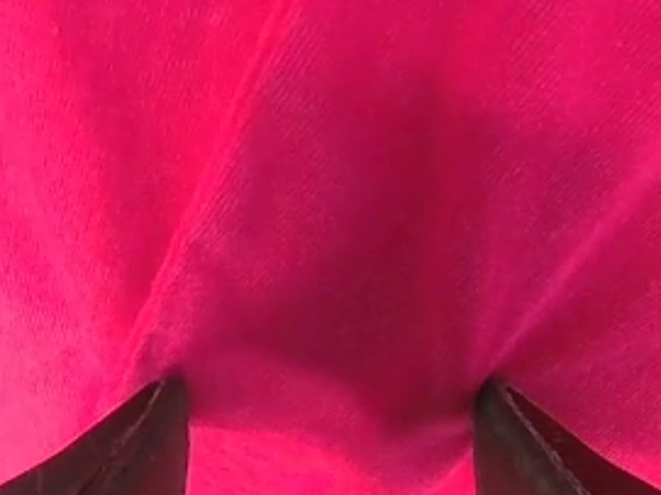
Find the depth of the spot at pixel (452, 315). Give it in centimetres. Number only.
13.4
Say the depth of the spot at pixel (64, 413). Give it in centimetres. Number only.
16.5
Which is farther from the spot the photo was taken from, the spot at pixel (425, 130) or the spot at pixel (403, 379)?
spot at pixel (403, 379)
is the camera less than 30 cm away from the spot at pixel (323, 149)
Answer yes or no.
yes
